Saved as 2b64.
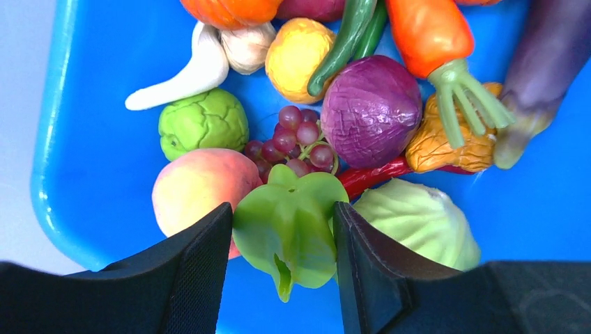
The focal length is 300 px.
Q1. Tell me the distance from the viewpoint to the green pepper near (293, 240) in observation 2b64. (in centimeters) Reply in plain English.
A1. Around 13.1 centimeters.

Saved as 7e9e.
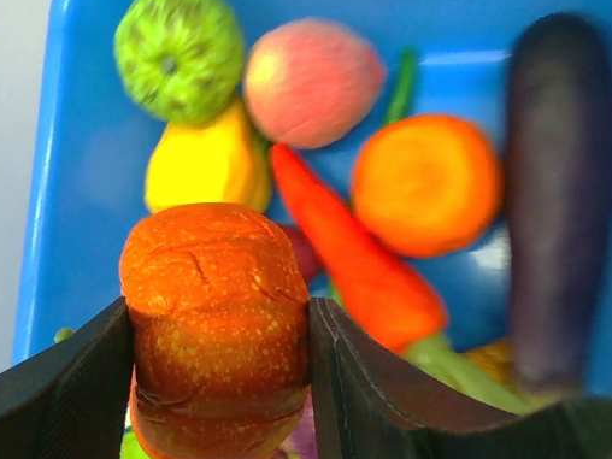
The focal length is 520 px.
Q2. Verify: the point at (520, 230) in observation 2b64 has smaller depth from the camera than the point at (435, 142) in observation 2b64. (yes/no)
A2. Yes.

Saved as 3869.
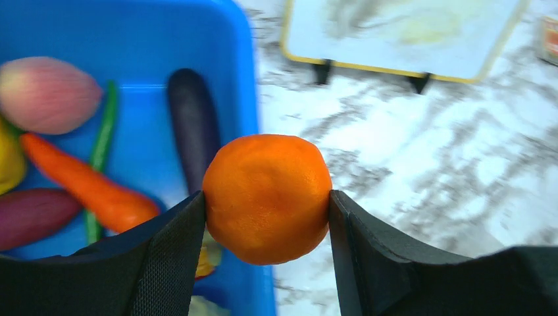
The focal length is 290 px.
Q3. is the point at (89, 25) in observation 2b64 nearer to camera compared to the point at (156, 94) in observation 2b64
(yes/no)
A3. Yes.

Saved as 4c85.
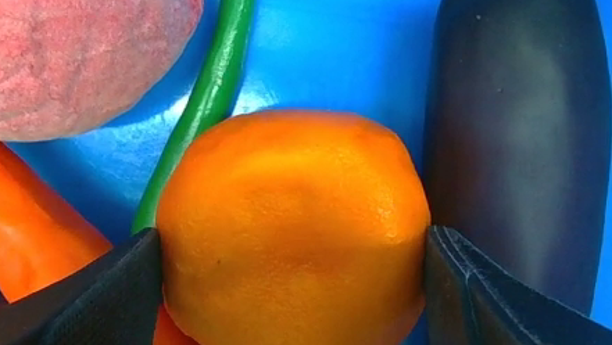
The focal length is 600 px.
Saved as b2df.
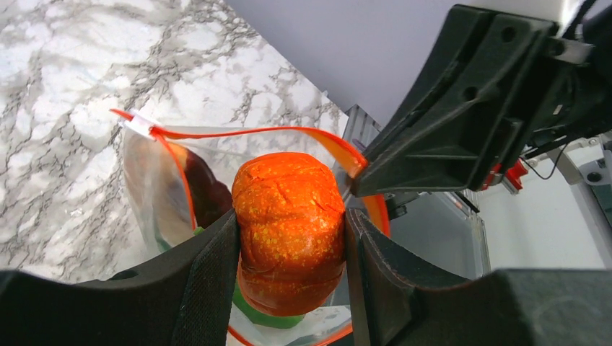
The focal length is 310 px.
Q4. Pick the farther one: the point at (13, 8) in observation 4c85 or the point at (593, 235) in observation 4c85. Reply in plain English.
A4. The point at (593, 235) in observation 4c85 lies farther out.

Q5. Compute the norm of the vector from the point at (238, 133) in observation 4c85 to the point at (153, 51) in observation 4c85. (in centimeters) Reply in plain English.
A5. Approximately 2.9 centimeters.

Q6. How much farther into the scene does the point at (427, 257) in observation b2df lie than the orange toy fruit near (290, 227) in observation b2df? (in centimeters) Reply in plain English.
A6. The point at (427, 257) in observation b2df is farther by 57.0 centimeters.

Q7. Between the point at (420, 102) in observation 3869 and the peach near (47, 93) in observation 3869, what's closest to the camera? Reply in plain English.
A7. The peach near (47, 93) in observation 3869 is the nearer one.

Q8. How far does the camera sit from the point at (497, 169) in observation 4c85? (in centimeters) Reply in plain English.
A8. Roughly 14.8 centimeters.

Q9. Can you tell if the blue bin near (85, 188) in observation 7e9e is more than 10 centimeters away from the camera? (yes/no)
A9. Yes.

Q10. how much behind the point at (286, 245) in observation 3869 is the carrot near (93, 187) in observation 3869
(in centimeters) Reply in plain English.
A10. Around 11.9 centimeters, I think.

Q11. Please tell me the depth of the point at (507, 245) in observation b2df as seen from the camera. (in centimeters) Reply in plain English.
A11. About 230.3 centimeters.

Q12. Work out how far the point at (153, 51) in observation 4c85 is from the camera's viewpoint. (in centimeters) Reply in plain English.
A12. Approximately 14.4 centimeters.

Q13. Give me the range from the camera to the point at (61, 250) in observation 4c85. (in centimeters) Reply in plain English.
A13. I'd estimate 15.4 centimeters.

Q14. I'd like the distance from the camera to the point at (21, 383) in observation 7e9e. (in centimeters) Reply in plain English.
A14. The camera is 8.0 centimeters from the point at (21, 383) in observation 7e9e.

